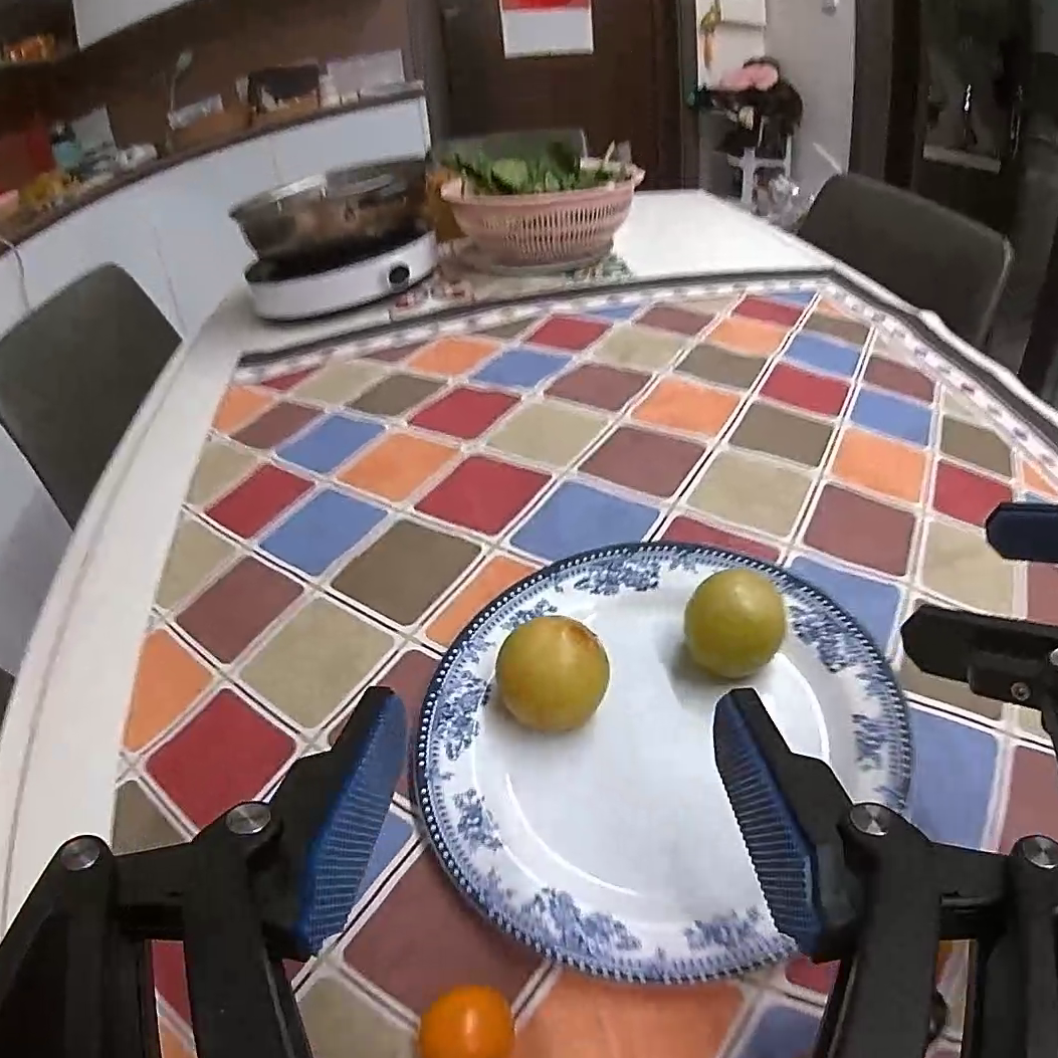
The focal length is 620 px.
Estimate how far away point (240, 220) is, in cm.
58.6
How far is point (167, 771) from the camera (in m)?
0.25
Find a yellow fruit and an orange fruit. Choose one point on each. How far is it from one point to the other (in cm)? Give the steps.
Yellow fruit: at (553, 668), depth: about 24.4 cm
Orange fruit: at (463, 1040), depth: about 15.2 cm
Difference in the image plane: about 11.6 cm
Depth difference = 24.4 - 15.2 = 9.2 cm
Distance = sqrt(difference in the image plane^2 + depth difference^2) = sqrt(11.6^2 + 9.2^2) = 14.8 cm
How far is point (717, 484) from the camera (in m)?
0.39
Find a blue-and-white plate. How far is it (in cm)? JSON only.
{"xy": [597, 841], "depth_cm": 22.6}
